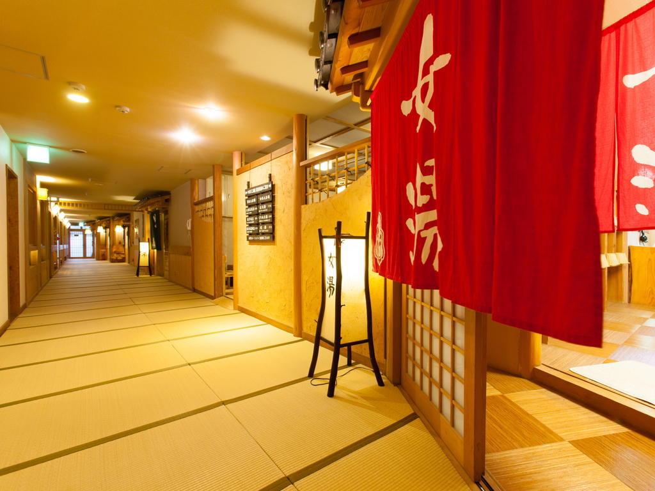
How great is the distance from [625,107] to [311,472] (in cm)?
264

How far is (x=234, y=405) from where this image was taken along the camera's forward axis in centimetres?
219

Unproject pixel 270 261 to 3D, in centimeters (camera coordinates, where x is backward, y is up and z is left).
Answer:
(-454, -25, 88)

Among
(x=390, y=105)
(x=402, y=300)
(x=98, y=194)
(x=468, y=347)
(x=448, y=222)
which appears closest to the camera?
(x=448, y=222)

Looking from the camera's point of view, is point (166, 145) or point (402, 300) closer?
point (402, 300)

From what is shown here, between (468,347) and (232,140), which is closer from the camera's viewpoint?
(468,347)

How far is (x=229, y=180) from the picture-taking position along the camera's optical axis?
7289 mm

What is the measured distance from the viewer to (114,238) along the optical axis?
18.2m

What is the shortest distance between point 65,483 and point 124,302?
17.6 feet

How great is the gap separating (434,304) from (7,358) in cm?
425

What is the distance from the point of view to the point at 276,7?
213 cm

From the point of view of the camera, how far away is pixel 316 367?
289 cm

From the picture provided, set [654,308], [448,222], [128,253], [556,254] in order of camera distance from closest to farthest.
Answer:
[556,254], [448,222], [654,308], [128,253]

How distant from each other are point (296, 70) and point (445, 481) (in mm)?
3362

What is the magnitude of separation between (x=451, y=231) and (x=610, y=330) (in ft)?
12.8

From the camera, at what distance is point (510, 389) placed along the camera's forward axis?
2.39 metres

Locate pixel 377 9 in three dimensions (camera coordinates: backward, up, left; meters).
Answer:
(-1.90, 1.52, -0.32)

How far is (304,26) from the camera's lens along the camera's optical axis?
91.6 inches

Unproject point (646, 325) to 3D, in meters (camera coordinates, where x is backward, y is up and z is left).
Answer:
(-3.70, -1.01, -4.01)

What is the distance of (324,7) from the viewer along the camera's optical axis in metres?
2.00

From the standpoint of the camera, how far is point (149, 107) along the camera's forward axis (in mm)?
3568

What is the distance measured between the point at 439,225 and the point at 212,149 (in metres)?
4.96

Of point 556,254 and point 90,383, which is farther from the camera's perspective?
point 90,383
